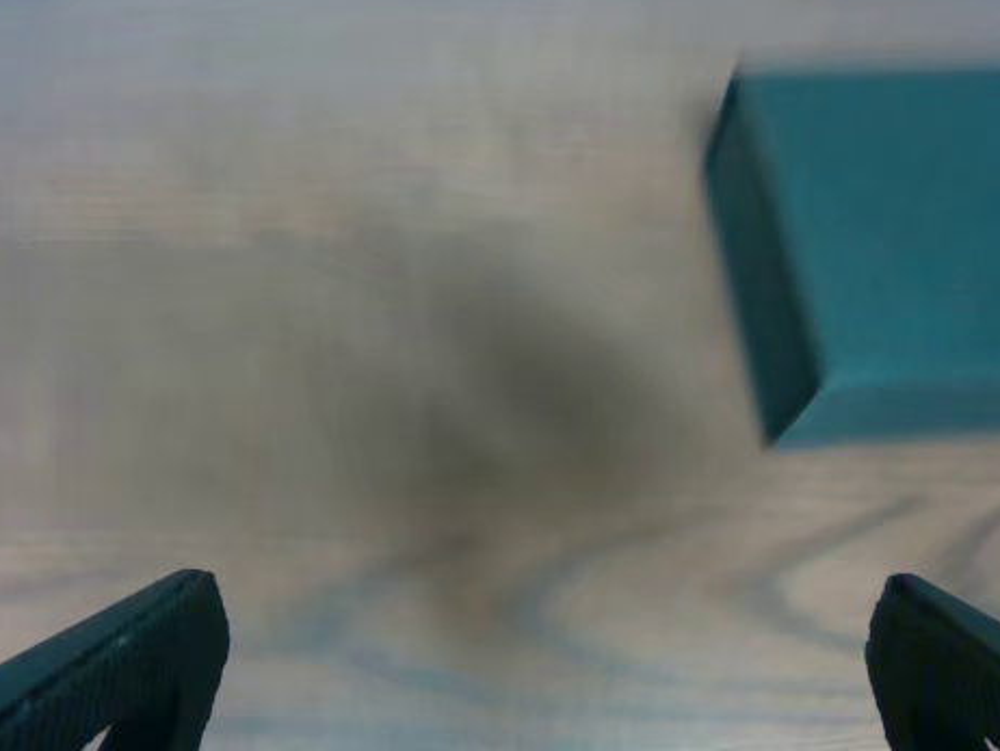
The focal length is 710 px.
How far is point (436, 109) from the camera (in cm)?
45.1
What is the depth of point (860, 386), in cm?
28.7
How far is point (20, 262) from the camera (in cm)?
38.8
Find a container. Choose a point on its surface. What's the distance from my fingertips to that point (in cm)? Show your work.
Where the fingertips would meet: pixel (534, 610), depth ≈ 9.5 cm
Container: pixel (949, 245), depth ≈ 31.2 cm
Ahead = object depth - fingertip depth = 31.2 - 9.5 = 21.7 cm
Right of the fingertips ≈ 18.3 cm
Down from the fingertips ≈ -8.6 cm
Straight-line distance = √(ahead² + right² + down²) = √(21.7² + 18.3² + (-8.6)²) = 29.7 cm
